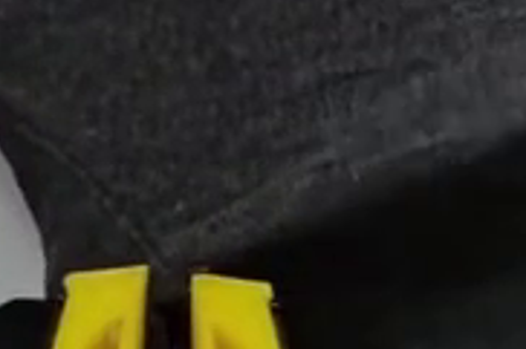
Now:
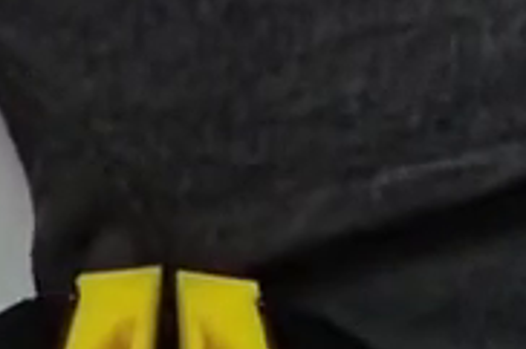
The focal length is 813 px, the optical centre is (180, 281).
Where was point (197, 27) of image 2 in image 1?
[186, 83]
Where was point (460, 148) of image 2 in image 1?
[424, 180]
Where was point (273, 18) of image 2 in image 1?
[252, 73]
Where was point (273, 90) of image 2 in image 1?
[257, 137]
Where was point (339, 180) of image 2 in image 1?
[321, 214]
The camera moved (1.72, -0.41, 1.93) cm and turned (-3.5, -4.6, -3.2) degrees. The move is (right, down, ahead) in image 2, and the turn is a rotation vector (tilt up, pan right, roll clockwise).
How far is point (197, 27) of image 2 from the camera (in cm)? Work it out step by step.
Same point in image 1: (186, 83)
Lens distortion: too large to triangulate
Estimated depth ≈ 18.1 cm
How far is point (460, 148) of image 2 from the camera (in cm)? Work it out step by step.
Same point in image 1: (424, 180)
Lens distortion: too large to triangulate
Estimated depth ≈ 17.5 cm
